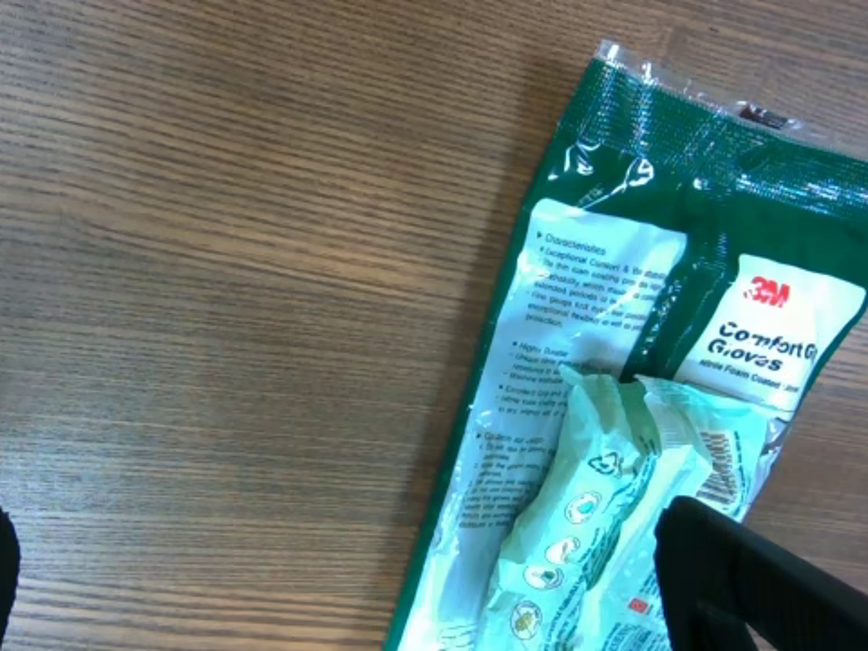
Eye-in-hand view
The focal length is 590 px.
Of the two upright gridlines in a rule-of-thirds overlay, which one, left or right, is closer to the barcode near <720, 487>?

right

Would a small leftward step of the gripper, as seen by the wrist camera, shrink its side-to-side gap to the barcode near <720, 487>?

no

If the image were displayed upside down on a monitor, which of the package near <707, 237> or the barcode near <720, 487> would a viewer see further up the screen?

the barcode

